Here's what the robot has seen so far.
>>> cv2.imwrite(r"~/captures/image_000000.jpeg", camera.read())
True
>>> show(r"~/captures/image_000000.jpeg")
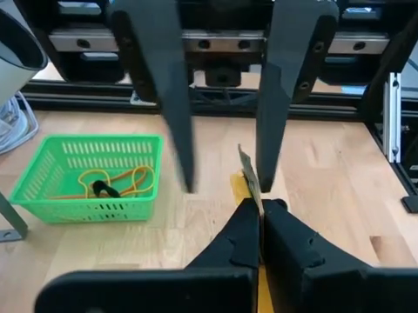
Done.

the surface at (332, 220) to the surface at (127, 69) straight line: 0.324 m
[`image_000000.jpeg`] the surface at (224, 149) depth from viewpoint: 0.462 m
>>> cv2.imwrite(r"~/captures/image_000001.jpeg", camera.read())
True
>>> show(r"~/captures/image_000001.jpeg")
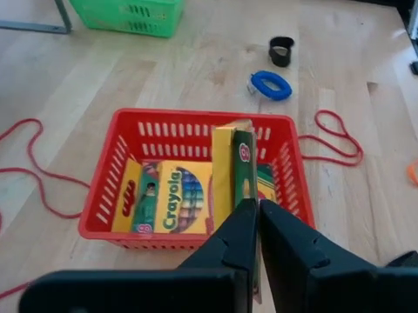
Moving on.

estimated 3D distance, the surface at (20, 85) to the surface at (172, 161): 0.222 m
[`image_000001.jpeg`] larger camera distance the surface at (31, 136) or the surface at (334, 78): the surface at (334, 78)
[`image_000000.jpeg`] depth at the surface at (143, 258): 0.323 m
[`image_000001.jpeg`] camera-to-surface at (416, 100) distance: 0.346 m
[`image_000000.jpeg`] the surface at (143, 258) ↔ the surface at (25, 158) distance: 0.254 m
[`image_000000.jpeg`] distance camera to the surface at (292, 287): 0.063 m
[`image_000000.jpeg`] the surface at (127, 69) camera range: 0.143 m
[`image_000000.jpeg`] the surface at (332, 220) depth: 0.361 m
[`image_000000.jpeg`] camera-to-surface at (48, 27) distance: 0.142 m
